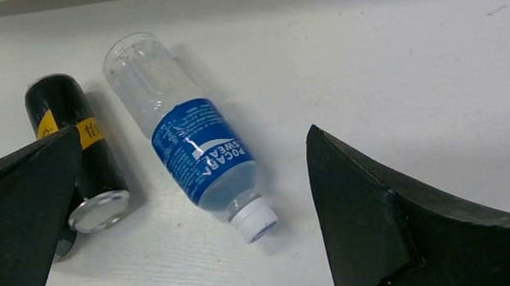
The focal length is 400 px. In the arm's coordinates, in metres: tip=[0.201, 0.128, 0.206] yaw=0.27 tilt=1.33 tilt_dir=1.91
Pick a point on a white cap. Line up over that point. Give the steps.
White cap: at (254, 220)
Where the gripper would land: (259, 205)
Offset right in the image ≈ -0.005 m
Offset up in the image ≈ -0.009 m
Image right, in the arm's axes = (cos(yaw), sin(yaw)) = (cos(0.27), sin(0.27)) = (0.964, 0.267)
Image up, in the arm's axes = (-sin(yaw), cos(yaw)) = (-0.267, 0.964)
Move = offset right × image right + offset up × image up = -0.005 × (0.964, 0.267) + (-0.009) × (-0.267, 0.964) = (-0.002, -0.010) m
Target = tip + move = (0.201, 0.128) + (-0.002, -0.010) = (0.199, 0.118) m
Distance to move = √((-0.002)² + (-0.010)²) = 0.010 m
Already lined up (within 0.02 m)? 0.010 < 0.02, so yes
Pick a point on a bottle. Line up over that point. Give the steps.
Bottle: at (208, 159)
Where the gripper would land: (259, 205)
Offset right in the image ≈ -0.034 m
Offset up in the image ≈ 0.032 m
Image right, in the arm's axes = (cos(yaw), sin(yaw)) = (cos(0.27), sin(0.27)) = (0.964, 0.267)
Image up, in the arm's axes = (-sin(yaw), cos(yaw)) = (-0.267, 0.964)
Move = offset right × image right + offset up × image up = -0.034 × (0.964, 0.267) + 0.032 × (-0.267, 0.964) = (-0.041, 0.022) m
Target = tip + move = (0.201, 0.128) + (-0.041, 0.022) = (0.160, 0.150) m
Distance to move = √((-0.041)² + 0.022²) = 0.047 m
Already lined up (within 0.02 m)? 0.047 ≥ 0.02, so no
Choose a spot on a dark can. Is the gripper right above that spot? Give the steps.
Dark can: at (57, 104)
Where the gripper would land: (259, 205)
Offset right in the image ≈ -0.180 m
Offset up in the image ≈ 0.096 m
Image right, in the arm's axes = (cos(yaw), sin(yaw)) = (cos(0.27), sin(0.27)) = (0.964, 0.267)
Image up, in the arm's axes = (-sin(yaw), cos(yaw)) = (-0.267, 0.964)
Move = offset right × image right + offset up × image up = -0.180 × (0.964, 0.267) + 0.096 × (-0.267, 0.964) = (-0.199, 0.044) m
Target = tip + move = (0.201, 0.128) + (-0.199, 0.044) = (0.002, 0.172) m
Distance to move = √((-0.199)² + 0.044²) = 0.204 m
Lined up (within 0.02 m)? 0.204 ≥ 0.02, so no
